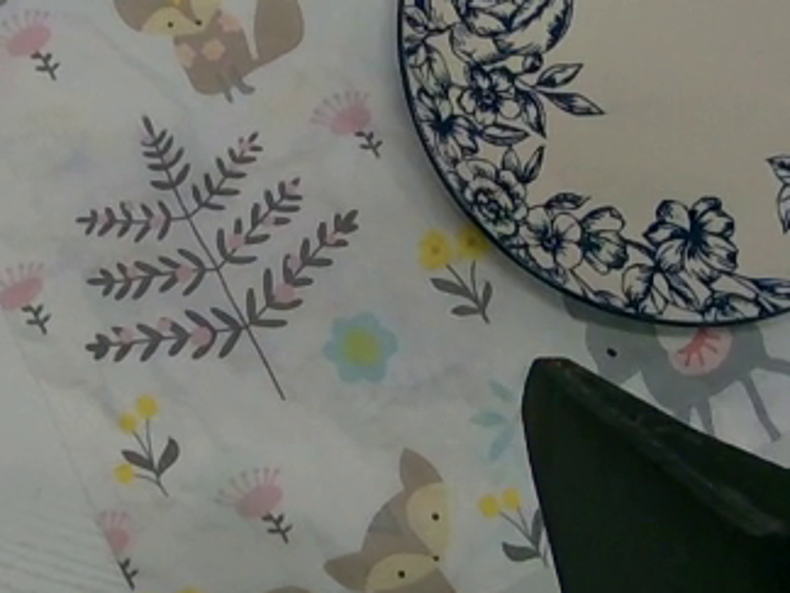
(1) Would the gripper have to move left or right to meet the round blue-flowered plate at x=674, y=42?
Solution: right
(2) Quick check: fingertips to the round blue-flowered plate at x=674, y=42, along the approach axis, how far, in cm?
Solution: Estimated 22.6 centimetres.
